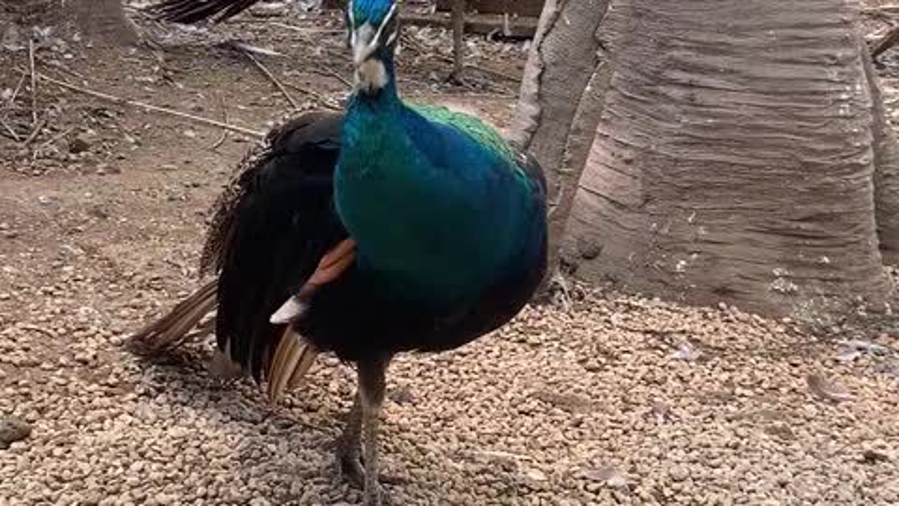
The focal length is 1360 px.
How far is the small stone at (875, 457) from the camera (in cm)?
345.5
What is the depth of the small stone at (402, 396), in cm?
362.8
